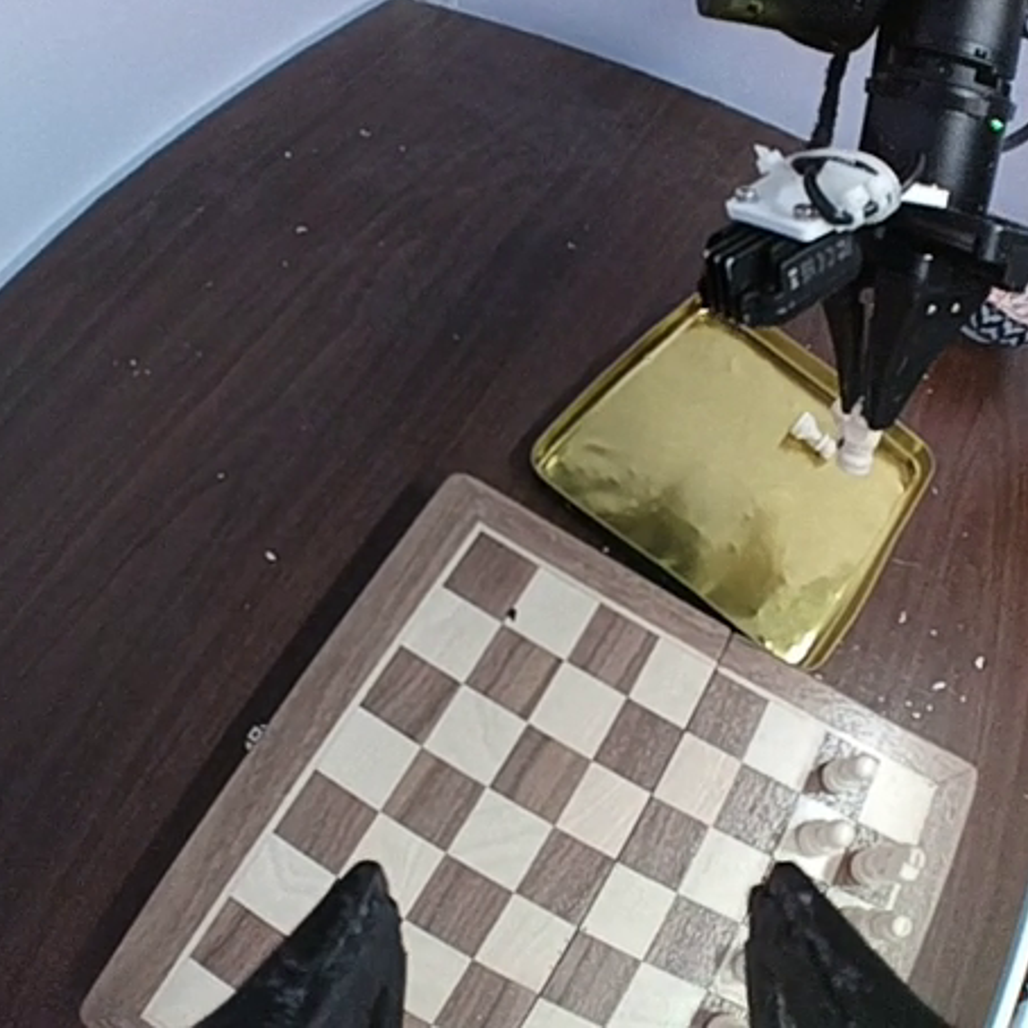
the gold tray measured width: 18.3 cm
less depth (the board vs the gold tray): The board
